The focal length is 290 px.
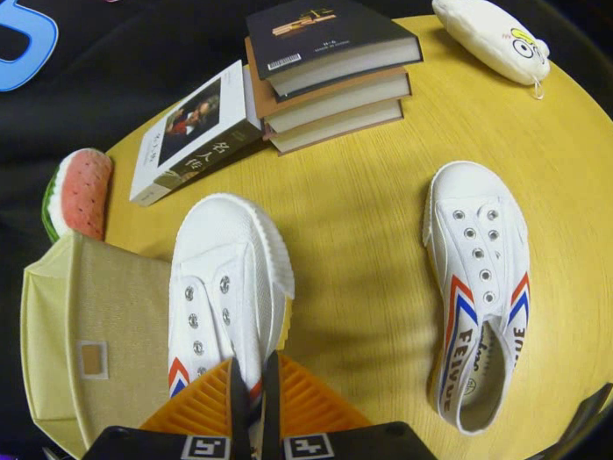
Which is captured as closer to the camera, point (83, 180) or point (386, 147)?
point (386, 147)

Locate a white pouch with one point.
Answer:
(492, 39)

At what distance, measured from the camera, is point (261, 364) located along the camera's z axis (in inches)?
4.85

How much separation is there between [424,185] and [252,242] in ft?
0.690

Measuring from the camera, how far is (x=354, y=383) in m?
0.239

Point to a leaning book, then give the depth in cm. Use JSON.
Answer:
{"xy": [194, 135], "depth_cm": 35.8}

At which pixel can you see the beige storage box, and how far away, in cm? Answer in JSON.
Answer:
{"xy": [83, 340], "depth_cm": 16.8}

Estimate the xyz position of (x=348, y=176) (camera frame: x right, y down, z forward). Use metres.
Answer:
(0.048, -0.069, 0.317)

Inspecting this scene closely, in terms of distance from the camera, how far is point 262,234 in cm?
14.7

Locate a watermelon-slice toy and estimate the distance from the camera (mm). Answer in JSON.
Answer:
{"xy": [79, 192], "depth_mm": 431}

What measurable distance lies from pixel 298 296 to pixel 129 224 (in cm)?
37.6

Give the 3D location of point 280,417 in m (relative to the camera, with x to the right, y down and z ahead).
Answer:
(-0.006, 0.074, 0.079)

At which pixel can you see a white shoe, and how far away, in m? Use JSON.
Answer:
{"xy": [225, 287], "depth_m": 0.141}

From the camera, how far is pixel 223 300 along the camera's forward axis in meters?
0.139

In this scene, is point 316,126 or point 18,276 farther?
point 18,276

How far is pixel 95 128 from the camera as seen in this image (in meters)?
0.592

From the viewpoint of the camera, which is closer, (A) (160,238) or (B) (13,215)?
(A) (160,238)

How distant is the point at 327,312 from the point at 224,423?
0.681 ft

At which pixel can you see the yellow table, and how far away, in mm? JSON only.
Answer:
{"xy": [354, 254], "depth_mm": 285}

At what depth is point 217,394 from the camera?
9.4 cm

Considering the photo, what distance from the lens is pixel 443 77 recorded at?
1.023 ft

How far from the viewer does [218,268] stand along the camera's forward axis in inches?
5.80

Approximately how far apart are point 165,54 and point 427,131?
1.955 feet
